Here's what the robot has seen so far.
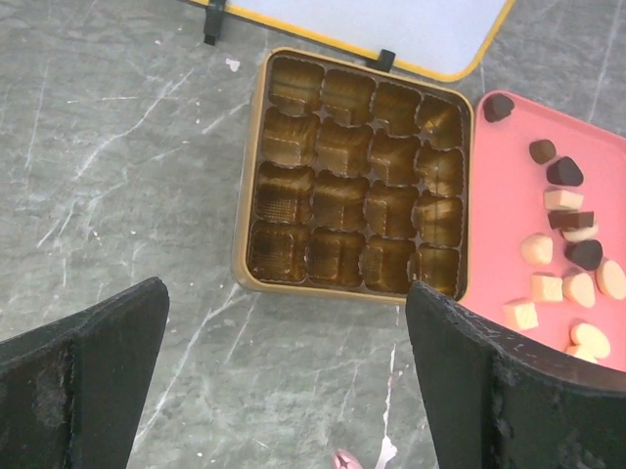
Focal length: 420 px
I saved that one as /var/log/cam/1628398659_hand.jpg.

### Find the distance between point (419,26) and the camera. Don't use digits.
Three hundred sixty-two millimetres

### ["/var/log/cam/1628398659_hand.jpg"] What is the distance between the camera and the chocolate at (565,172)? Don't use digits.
Four hundred thirty-two millimetres

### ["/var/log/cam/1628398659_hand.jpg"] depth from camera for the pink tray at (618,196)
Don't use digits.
Four hundred seventy millimetres

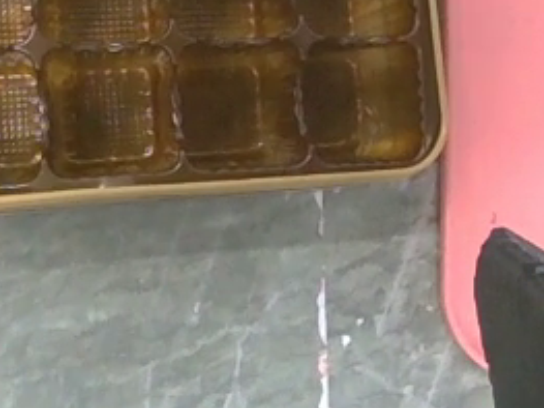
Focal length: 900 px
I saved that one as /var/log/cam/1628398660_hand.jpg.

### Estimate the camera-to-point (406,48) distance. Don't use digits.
Three hundred ten millimetres

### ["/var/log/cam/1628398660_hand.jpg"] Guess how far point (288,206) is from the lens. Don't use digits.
Three hundred forty-six millimetres

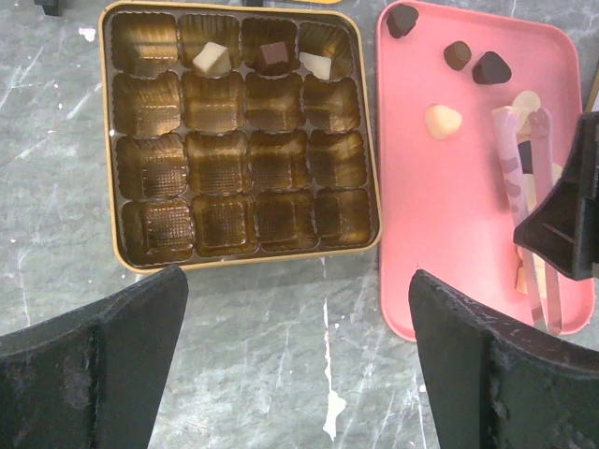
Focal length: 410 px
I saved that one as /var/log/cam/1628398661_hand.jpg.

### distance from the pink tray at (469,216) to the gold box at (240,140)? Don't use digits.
Two hundred eighteen millimetres

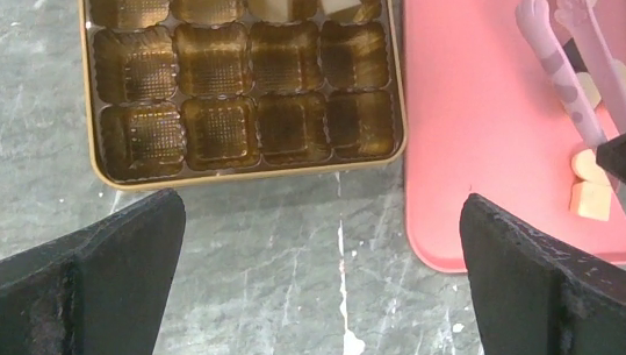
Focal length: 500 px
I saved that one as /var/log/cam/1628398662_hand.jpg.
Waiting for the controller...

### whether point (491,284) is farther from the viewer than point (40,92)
No

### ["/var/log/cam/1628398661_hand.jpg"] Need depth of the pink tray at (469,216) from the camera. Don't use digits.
Three hundred sixty-nine millimetres

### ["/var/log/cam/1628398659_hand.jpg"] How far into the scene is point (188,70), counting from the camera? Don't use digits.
Three hundred fifty-one millimetres

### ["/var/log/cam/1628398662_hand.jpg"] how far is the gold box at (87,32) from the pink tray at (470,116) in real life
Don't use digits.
Two hundred sixty-four millimetres

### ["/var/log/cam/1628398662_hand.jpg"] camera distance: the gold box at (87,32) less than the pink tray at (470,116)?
Yes

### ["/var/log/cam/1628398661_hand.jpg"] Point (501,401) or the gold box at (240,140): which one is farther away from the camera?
The gold box at (240,140)

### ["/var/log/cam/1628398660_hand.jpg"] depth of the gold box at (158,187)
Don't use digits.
Two hundred seventy-eight millimetres

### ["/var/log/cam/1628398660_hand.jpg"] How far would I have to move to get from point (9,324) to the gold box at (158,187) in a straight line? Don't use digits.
Eighty-nine millimetres

